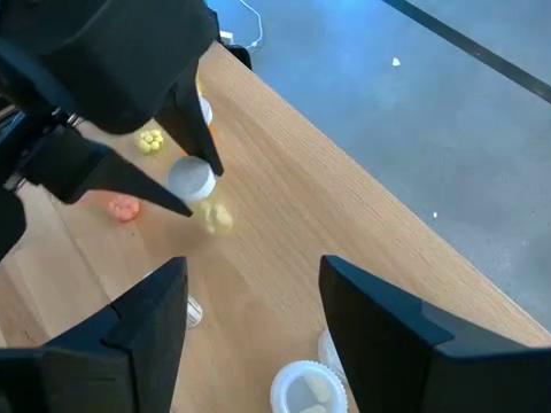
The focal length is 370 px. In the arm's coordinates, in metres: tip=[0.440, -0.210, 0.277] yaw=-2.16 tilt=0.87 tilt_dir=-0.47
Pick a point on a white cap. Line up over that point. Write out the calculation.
White cap: pixel (189, 179)
Going straight down, the gripper lands at: (272, 342)
Offset right in the picture ≈ -0.039 m
Offset up in the picture ≈ 0.077 m
Picture right, in the arm's axes = (cos(yaw), sin(yaw)) = (cos(-2.16), sin(-2.16)) = (-0.556, -0.831)
Picture up, in the arm's axes = (-sin(yaw), cos(yaw)) = (0.831, -0.556)
Move = offset right × picture right + offset up × picture up = -0.039 × (-0.556, -0.831) + 0.077 × (0.831, -0.556) = (0.086, -0.010) m
Target = tip + move = (0.440, -0.210) + (0.086, -0.010) = (0.526, -0.220) m
Length of the move = √(0.086² + (-0.010)²) = 0.087 m
Lined up before the move (within 0.02 m)? 0.087 ≥ 0.02, so no
